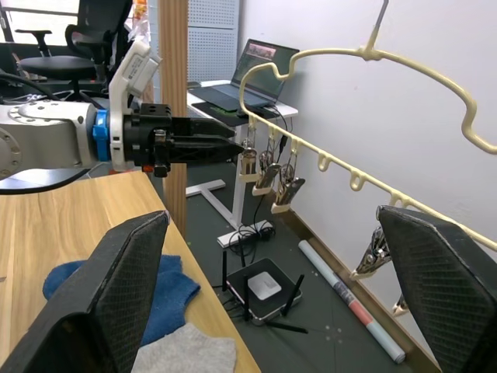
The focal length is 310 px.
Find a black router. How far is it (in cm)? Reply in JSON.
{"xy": [264, 287], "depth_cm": 110.3}
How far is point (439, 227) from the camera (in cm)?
7.7
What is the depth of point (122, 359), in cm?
6.8
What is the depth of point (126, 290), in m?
0.070
